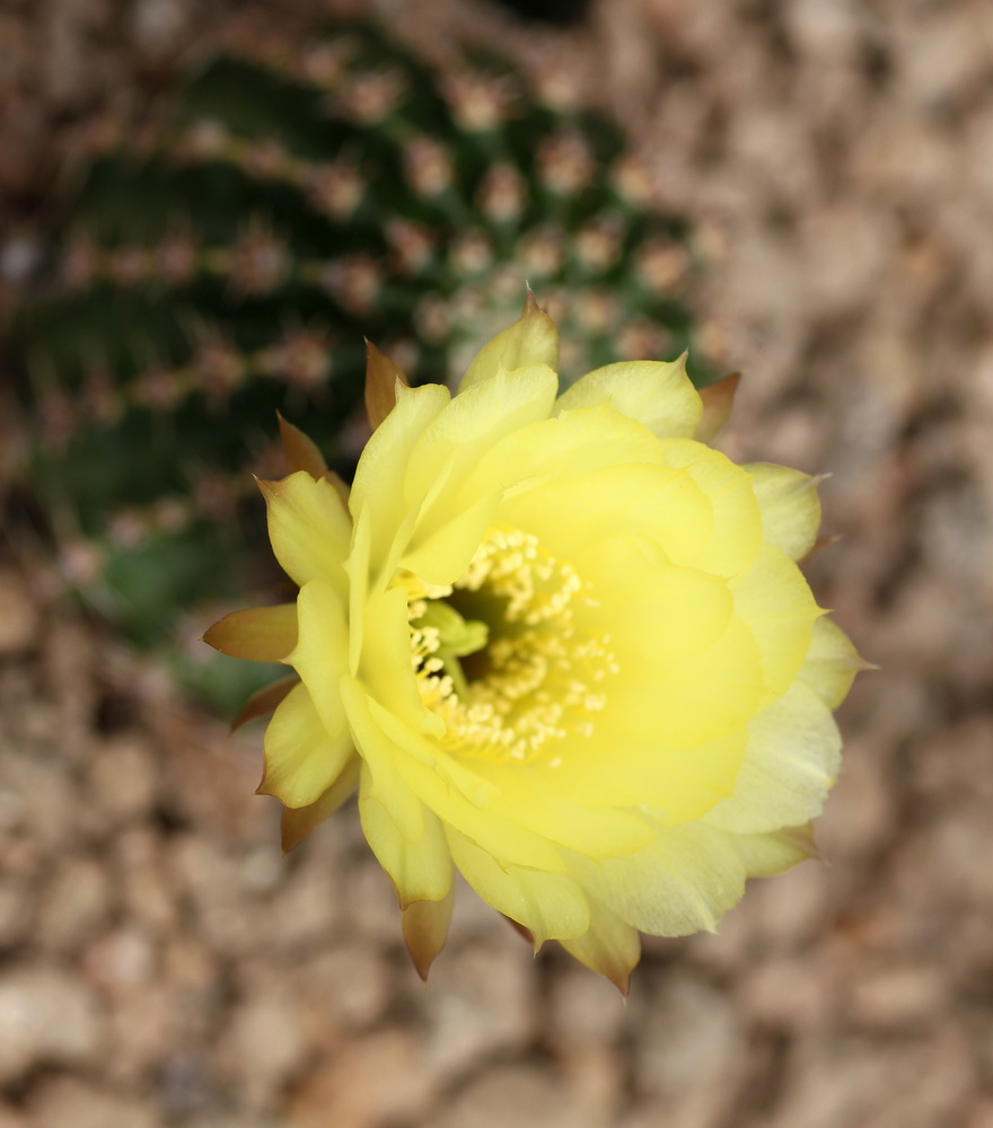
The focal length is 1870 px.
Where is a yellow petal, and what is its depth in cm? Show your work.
Position in the image: (439, 784)
Endpoints: (342, 694), (563, 870)
Span in pixels = sqrt((563 - 342)**2 + (870 - 694)**2) = 283 px
Real span ~ 3.1 cm
Distance = focal length * real span / span in pixels = 1870 * 3.1 / 283 = 20.5 cm
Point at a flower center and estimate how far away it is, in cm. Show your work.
Position in the image: (509, 651)
Endpoints: (489, 531), (527, 759)
Span in pixels = sqrt((527 - 489)**2 + (759 - 531)**2) = 231 px
Real span ~ 3.0 cm
Distance = focal length * real span / span in pixels = 1870 * 3.0 / 231 = 24.3 cm
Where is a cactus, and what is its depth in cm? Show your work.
Position in the image: (302, 279)
Endpoints: (32, 470), (596, 115)
Span in pixels = sqrt((596 - 32)**2 + (470 - 115)**2) = 666 px
Real span ~ 10.4 cm
Distance = focal length * real span / span in pixels = 1870 * 10.4 / 666 = 29.2 cm
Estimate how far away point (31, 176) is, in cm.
37.4
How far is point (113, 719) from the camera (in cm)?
35.8
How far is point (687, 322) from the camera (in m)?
0.30
